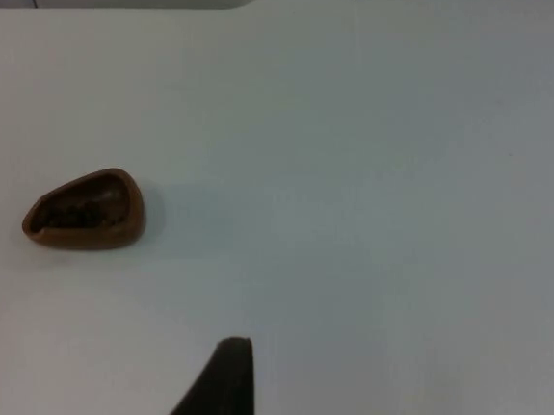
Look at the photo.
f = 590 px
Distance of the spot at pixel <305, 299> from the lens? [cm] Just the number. 45
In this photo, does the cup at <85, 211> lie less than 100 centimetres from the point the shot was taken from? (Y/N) Y.
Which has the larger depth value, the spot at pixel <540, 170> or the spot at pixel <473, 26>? spot at pixel <473, 26>
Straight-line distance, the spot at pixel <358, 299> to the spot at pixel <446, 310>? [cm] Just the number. 7
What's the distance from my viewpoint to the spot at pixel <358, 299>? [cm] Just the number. 45
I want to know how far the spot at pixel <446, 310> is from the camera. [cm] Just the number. 44
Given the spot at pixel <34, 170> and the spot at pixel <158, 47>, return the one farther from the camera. spot at pixel <158, 47>
